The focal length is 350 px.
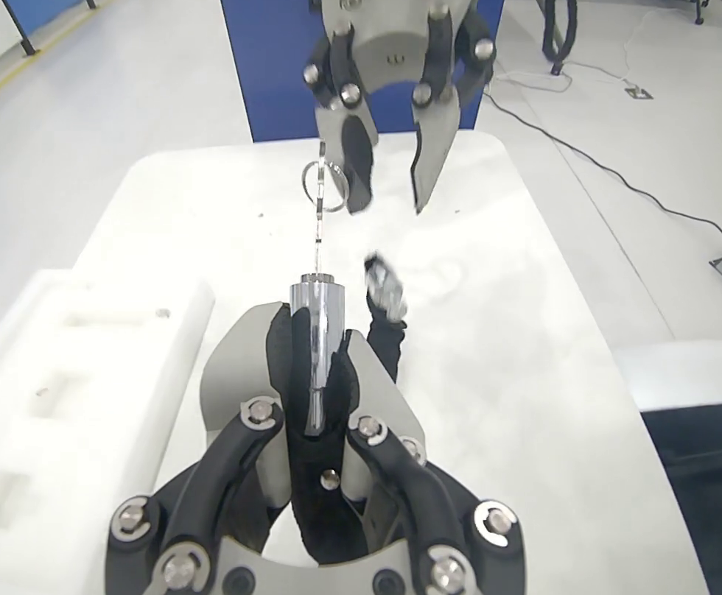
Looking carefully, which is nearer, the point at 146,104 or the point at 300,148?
the point at 300,148

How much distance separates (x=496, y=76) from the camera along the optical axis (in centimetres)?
218.9

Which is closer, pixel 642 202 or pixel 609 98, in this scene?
pixel 642 202

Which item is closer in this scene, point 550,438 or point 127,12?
point 550,438

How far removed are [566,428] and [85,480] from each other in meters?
0.384

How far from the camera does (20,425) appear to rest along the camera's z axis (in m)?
0.250

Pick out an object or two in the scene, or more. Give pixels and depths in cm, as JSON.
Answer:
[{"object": "lock", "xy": [320, 326], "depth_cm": 11.8}]

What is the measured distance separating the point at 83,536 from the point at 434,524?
0.876 ft

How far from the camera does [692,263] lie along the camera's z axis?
4.273ft

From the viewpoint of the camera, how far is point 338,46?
0.575 feet

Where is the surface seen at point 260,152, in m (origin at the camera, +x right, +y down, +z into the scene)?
(-0.162, -0.234, 0.577)

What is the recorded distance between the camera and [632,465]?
0.277 m

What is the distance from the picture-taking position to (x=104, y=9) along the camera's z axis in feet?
11.739

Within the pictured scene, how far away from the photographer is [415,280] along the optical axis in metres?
0.403

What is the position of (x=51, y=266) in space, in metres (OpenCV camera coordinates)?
(-1.209, -0.133, 1.232)

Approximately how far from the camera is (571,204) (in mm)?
1489

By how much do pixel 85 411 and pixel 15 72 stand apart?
4105 millimetres

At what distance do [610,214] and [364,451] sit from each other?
170.2 cm
